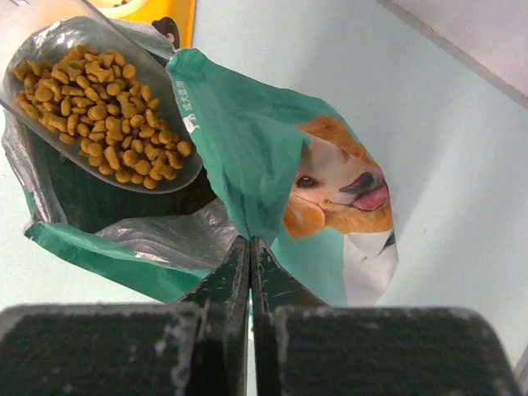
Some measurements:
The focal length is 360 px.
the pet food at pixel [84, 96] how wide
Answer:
4.3 centimeters
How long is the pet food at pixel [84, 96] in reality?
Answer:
8.0 centimeters
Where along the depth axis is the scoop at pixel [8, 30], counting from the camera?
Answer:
15.9 centimeters
